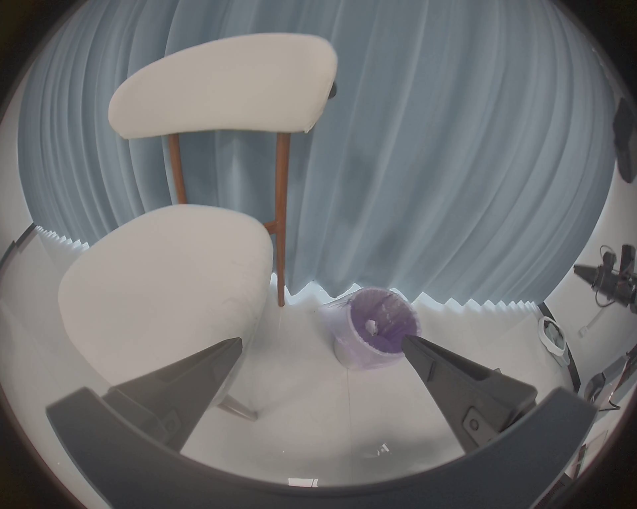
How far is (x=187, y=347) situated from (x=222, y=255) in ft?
0.466

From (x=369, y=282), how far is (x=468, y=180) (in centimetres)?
58.0

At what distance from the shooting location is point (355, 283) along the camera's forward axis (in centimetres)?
78.7

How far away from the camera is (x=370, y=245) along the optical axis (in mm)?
612

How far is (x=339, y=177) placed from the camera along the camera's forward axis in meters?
0.485

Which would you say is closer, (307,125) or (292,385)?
(307,125)

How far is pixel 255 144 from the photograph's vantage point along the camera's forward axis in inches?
14.71

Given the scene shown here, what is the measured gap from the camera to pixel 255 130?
272mm

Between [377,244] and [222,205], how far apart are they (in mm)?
583

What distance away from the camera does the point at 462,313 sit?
823 millimetres

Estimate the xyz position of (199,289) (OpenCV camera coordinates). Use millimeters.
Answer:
(-148, 42, 187)

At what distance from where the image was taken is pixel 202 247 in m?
0.248

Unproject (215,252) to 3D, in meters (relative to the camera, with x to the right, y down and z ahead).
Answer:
(-0.159, -0.005, 0.244)

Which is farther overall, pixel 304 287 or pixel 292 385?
pixel 304 287

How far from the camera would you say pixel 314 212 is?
1.711ft

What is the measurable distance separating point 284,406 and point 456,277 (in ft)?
3.127

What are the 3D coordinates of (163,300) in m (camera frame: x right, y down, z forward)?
(-0.190, 0.056, 0.162)

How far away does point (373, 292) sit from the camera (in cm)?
56.4

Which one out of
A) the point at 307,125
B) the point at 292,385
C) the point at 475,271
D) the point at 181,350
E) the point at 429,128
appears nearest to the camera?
the point at 181,350

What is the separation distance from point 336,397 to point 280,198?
65.9 cm

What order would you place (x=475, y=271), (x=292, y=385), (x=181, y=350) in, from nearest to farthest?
(x=181, y=350) < (x=292, y=385) < (x=475, y=271)

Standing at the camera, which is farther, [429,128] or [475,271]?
[475,271]

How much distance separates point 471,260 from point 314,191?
0.790 m
